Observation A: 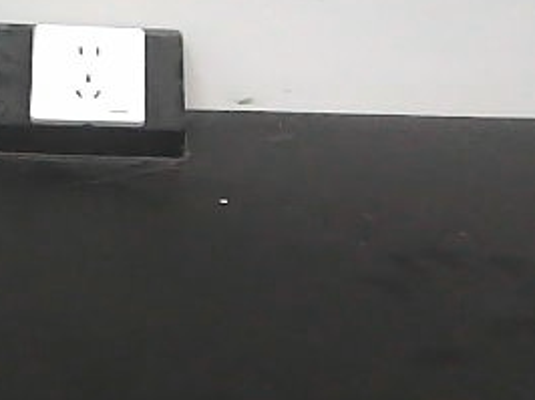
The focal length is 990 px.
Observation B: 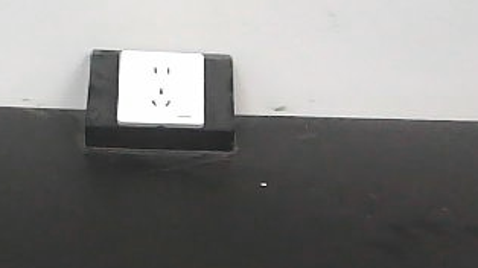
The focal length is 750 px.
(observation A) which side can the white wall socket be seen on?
left
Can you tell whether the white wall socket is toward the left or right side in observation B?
left
